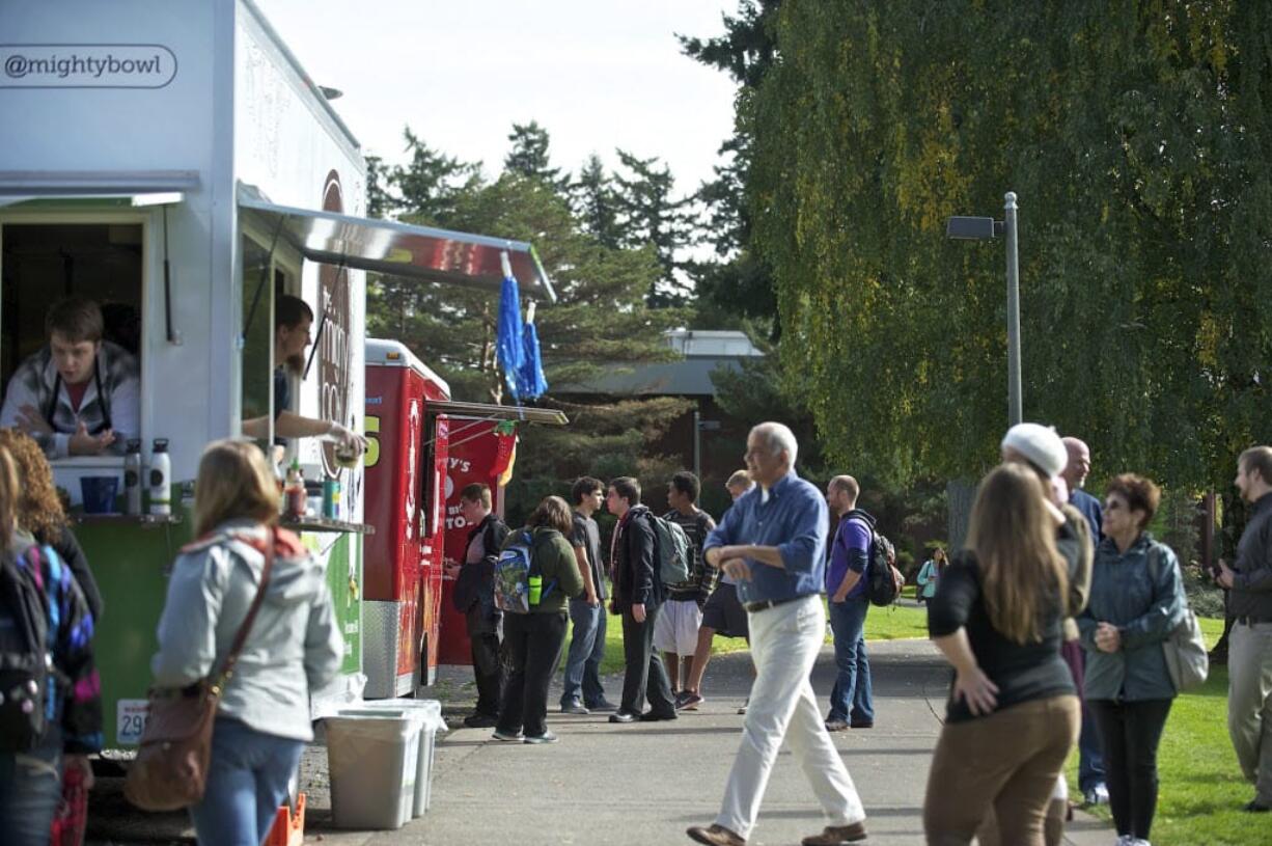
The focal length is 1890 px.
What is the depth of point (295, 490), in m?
8.695
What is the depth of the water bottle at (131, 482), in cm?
803.1
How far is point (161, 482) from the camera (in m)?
8.016
